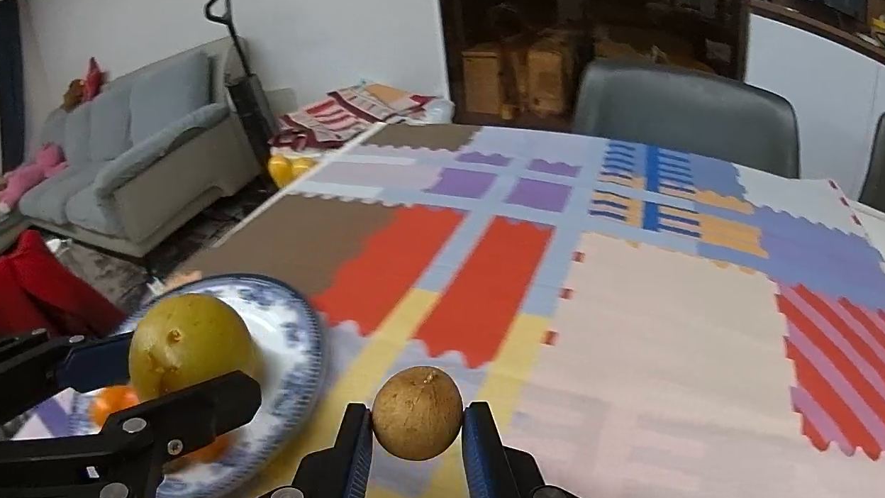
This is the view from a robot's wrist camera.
The small brown fruit at pixel <415, 413> or the blue-and-white plate at pixel <281, 320>: which one is nearer the camera?
The small brown fruit.
The small brown fruit at pixel <415, 413> less wide than 0.014 m? (yes/no)
No.
Between the blue-and-white plate at pixel <281, 320> and the small brown fruit at pixel <415, 413>, how far is it? A rough figure will do.
0.23 m.
